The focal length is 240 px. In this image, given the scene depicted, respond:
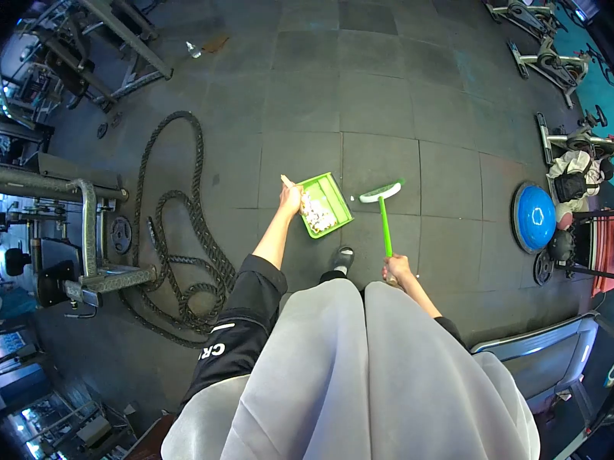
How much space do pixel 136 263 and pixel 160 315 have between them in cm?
40.9

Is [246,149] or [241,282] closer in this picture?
[241,282]

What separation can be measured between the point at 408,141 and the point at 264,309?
4.544 feet

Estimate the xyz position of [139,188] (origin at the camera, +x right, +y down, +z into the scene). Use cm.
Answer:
(-121.0, -30.8, 137.2)

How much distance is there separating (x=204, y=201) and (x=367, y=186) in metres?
0.990

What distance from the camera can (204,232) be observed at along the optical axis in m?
1.347

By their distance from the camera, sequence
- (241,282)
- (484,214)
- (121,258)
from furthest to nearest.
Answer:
(121,258) > (484,214) > (241,282)

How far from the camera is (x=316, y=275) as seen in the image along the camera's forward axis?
128.5 cm

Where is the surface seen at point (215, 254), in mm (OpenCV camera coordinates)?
(-552, 148, 1343)

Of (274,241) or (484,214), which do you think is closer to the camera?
(274,241)

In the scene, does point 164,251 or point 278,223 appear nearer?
point 278,223

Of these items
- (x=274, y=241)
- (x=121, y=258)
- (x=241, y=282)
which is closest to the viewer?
(x=241, y=282)

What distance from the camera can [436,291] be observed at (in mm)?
1287

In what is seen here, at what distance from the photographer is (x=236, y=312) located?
12.04 inches

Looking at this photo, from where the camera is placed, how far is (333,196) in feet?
4.388

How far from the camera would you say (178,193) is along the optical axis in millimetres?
1368

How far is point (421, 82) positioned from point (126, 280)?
231.4 cm

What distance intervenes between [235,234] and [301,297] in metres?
1.021

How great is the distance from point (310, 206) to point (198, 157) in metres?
0.795

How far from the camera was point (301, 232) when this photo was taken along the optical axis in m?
1.355

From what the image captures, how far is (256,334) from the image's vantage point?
0.287 metres

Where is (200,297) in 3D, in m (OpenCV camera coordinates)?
(-0.674, 0.424, 1.342)

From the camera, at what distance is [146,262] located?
1.328 m
